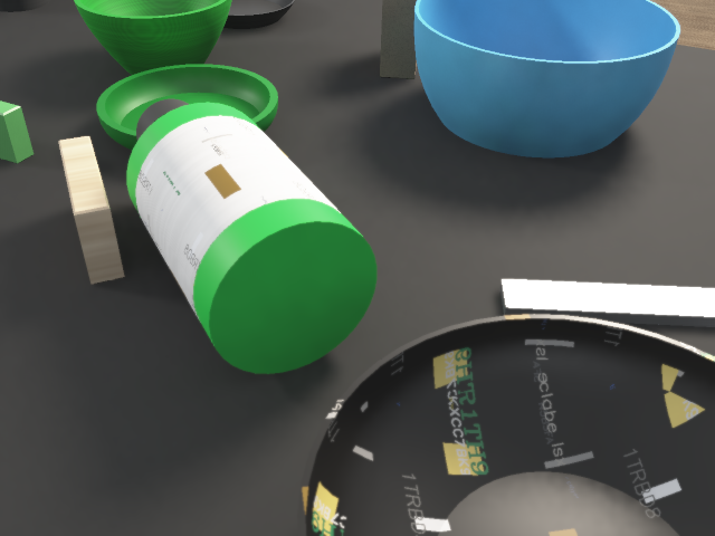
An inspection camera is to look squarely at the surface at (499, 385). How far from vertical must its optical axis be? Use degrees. 43
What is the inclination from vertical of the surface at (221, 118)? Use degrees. 78
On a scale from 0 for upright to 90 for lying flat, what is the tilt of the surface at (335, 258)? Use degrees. 0
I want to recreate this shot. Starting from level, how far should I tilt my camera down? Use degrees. 37
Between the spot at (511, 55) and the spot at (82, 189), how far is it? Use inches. 11.4
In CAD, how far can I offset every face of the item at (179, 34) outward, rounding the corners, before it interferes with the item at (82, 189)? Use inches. 4.6
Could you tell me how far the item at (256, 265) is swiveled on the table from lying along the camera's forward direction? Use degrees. 29
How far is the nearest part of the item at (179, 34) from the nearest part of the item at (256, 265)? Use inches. 4.2
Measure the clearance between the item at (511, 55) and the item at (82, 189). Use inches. 6.7
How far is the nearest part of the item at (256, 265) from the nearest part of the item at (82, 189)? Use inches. 0.3
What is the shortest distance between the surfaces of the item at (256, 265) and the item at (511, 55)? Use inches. 4.3
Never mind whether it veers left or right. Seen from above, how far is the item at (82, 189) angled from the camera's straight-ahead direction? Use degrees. 23
